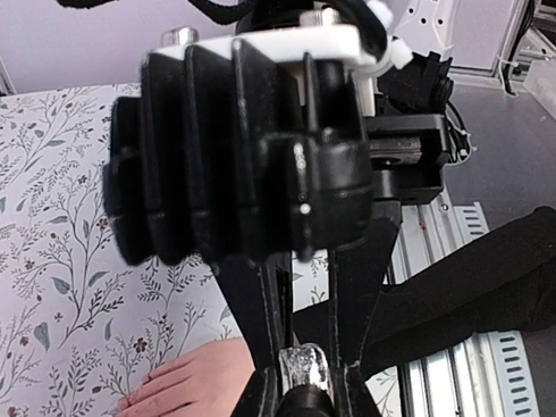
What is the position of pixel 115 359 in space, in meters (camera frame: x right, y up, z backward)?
(-0.156, -0.144, -0.329)

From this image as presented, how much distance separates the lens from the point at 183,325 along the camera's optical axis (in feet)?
1.16

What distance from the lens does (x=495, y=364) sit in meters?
0.31

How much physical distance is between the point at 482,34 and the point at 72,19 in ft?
2.42

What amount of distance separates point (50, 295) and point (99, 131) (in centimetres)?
27.0

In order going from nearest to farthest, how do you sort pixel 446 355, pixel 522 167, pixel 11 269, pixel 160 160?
1. pixel 160 160
2. pixel 446 355
3. pixel 11 269
4. pixel 522 167

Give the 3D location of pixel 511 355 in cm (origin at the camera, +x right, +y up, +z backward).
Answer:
(22.6, -14.8, -31.4)

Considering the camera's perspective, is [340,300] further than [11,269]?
No

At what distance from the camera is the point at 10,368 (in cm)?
31.3

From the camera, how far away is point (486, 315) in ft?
1.02

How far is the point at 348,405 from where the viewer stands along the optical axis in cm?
7.5

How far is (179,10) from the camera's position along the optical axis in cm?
56.2

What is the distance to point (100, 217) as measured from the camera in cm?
43.5

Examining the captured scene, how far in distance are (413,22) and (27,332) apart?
1.725 ft

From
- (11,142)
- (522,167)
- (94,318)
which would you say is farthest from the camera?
(11,142)

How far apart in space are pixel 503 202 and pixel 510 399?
0.823ft

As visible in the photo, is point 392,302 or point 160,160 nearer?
point 160,160

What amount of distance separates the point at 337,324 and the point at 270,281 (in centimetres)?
2.5

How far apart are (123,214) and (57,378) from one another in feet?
1.22

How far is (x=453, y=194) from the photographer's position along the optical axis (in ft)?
1.46

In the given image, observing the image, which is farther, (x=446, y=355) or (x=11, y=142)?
(x=11, y=142)

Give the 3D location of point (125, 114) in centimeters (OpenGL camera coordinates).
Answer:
(-2.0, 1.2, -4.7)

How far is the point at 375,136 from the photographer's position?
0.377 feet
